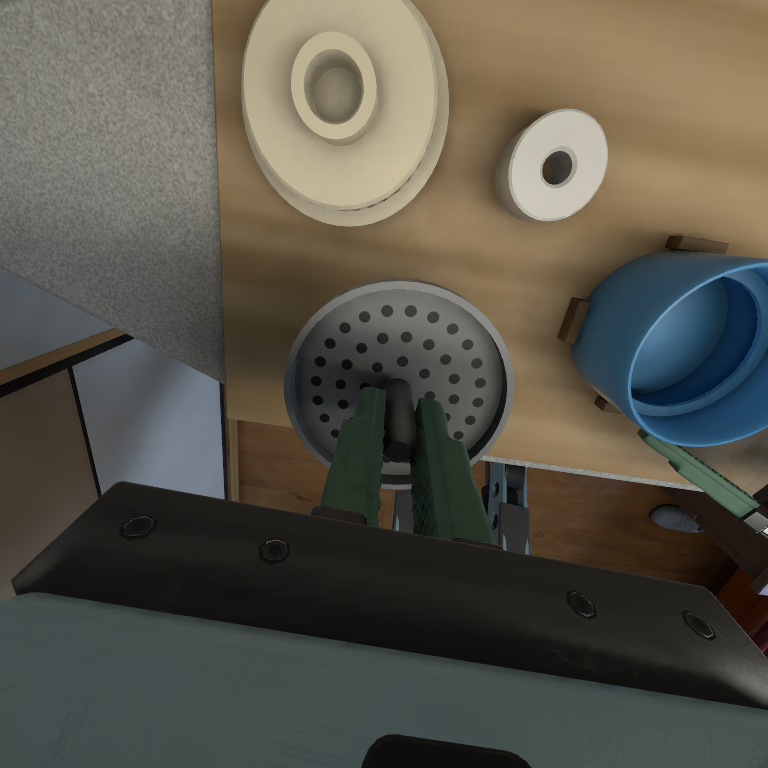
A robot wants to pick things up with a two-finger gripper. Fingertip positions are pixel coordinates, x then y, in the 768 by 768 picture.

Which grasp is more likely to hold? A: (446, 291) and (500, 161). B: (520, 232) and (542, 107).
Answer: B

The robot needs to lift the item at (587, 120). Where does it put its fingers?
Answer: [[533, 100], [548, 236]]

